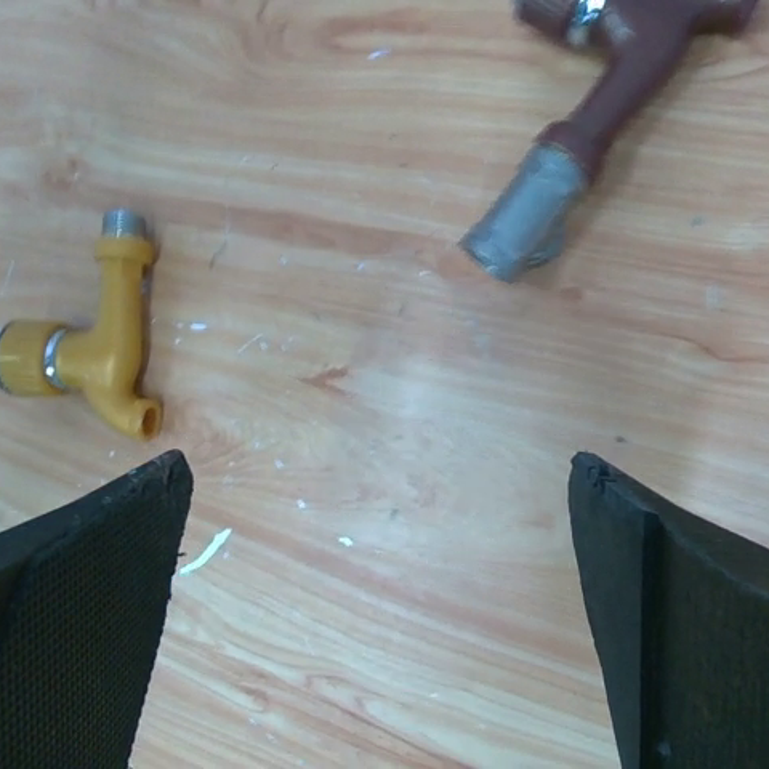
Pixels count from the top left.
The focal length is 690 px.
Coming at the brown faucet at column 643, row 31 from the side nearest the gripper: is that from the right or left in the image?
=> left
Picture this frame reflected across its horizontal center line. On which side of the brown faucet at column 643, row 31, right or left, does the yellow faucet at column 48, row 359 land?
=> left
